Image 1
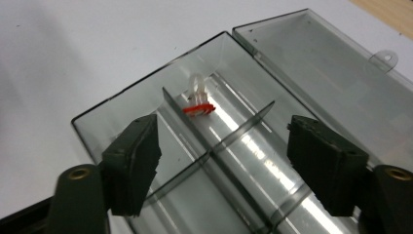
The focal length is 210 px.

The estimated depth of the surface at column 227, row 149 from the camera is 16.5 centimeters.
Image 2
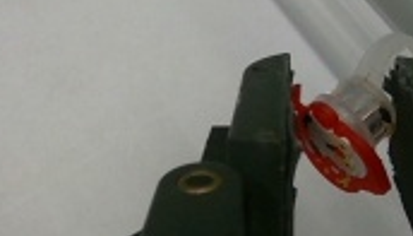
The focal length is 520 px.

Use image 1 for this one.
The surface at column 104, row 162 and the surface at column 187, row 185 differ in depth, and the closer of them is the surface at column 104, row 162.
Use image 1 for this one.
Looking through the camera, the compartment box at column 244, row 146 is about 16.7 centimeters away.
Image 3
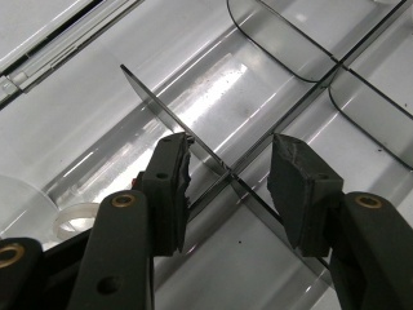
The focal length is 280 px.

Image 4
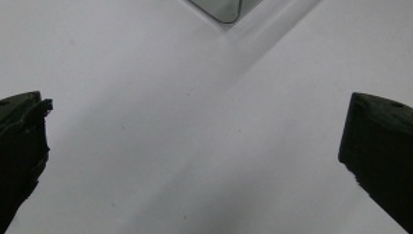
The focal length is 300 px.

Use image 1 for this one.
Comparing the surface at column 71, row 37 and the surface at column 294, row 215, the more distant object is the surface at column 71, row 37.
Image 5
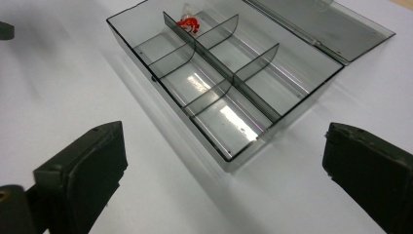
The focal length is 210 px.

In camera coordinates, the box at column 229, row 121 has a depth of 19.5 centimeters.
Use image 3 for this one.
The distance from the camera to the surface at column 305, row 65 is 12.3 centimeters.
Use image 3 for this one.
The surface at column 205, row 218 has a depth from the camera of 11.5 centimeters.
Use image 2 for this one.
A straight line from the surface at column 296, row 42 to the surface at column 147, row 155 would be 5.6 centimeters long.
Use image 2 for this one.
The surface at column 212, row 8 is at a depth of 16.9 centimeters.
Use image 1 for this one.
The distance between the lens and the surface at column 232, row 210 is 14.8 centimeters.
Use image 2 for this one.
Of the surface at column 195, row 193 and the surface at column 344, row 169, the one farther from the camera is the surface at column 344, row 169.
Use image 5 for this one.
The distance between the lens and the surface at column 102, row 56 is 24.3 centimeters.
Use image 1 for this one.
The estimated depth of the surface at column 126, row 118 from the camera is 17.4 centimeters.
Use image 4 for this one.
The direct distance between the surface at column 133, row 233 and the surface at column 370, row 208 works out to 10.4 centimeters.
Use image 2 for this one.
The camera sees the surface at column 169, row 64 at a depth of 16.4 centimeters.
